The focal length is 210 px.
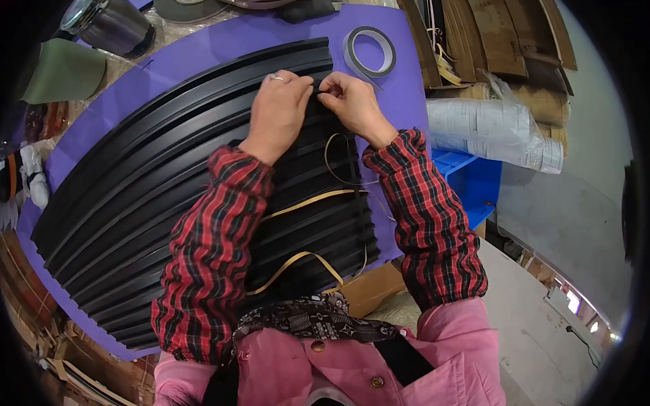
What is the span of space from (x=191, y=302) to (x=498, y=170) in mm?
1832

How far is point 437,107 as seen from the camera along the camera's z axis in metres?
0.88

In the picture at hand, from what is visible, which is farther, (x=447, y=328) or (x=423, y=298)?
(x=423, y=298)

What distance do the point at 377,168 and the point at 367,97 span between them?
9.1 centimetres

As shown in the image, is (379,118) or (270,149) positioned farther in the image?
(379,118)

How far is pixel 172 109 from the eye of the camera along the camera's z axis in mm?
213

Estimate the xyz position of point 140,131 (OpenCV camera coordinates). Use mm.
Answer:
(-255, -106, 200)

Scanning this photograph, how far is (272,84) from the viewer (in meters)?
0.21

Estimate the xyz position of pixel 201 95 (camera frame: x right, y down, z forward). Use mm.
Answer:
(-163, -148, 224)

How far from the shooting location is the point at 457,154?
1.07 metres

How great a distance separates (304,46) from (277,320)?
0.39 metres

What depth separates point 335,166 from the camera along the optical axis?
0.33 meters

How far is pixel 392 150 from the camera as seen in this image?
0.23m

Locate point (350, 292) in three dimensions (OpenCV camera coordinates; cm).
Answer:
(15.4, 52.6, 116.9)

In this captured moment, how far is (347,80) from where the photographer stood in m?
0.24

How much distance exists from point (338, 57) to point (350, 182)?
0.22 m

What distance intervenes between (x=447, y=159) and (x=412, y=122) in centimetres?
87.8

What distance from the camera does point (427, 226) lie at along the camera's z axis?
25.0 centimetres

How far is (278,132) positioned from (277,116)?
0.057 feet

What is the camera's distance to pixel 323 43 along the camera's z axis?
25.1 cm
